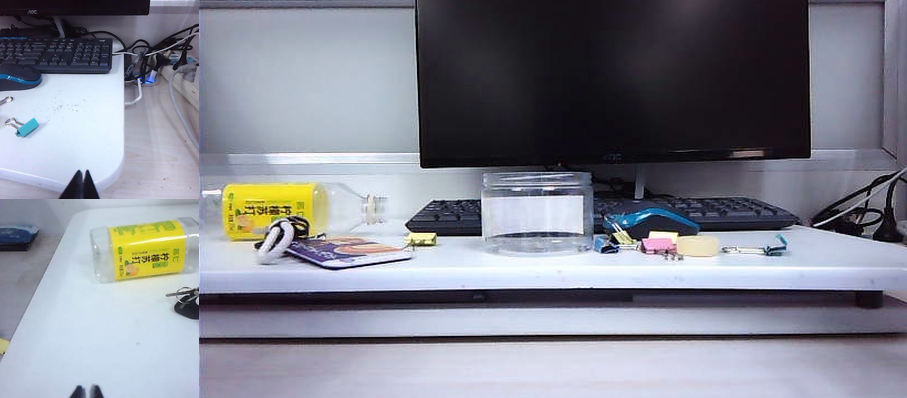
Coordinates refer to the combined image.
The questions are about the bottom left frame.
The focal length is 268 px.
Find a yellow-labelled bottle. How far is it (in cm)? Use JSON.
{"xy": [150, 249], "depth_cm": 30.3}
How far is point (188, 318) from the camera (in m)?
0.265
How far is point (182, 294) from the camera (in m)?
0.275
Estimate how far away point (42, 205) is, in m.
0.586
